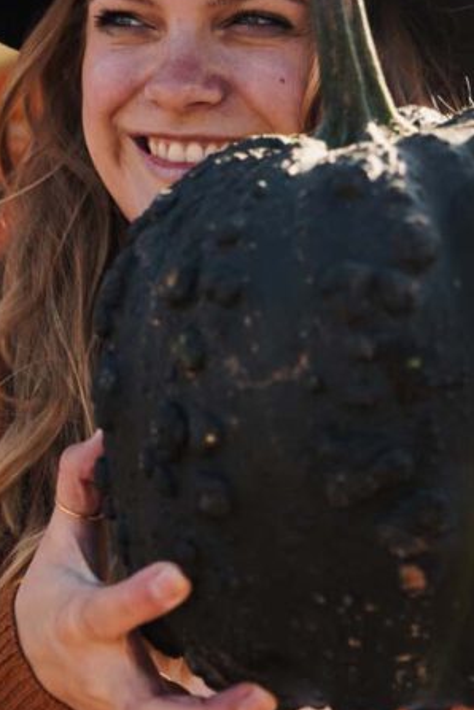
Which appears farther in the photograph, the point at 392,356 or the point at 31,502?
the point at 31,502

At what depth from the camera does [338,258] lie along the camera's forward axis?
1.13 meters

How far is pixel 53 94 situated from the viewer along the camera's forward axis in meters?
2.13

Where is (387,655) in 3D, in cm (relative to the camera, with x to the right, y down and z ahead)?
(13, 25, 117)

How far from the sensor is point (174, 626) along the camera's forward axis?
1256 millimetres

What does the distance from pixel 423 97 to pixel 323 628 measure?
1.00m

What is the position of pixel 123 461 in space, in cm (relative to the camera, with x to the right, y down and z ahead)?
(-10, 10, 123)

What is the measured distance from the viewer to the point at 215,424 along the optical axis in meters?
1.14

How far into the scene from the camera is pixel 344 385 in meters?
1.10

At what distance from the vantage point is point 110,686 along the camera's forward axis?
135 centimetres

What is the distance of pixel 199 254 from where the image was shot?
1.16m

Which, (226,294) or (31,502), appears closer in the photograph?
(226,294)

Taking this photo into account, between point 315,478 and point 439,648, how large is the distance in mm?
201

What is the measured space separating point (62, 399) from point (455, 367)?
81 cm

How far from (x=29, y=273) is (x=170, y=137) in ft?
1.18

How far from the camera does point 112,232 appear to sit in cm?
204

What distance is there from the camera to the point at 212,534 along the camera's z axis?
117cm

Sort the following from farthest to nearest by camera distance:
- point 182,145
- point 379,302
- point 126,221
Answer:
point 126,221
point 182,145
point 379,302

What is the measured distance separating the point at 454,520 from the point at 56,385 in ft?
2.71

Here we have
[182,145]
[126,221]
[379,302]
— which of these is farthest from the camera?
[126,221]

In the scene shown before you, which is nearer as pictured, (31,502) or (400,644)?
(400,644)

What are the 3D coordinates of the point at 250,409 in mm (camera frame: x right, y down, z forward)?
(11, 44, 1136)

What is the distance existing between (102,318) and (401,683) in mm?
413
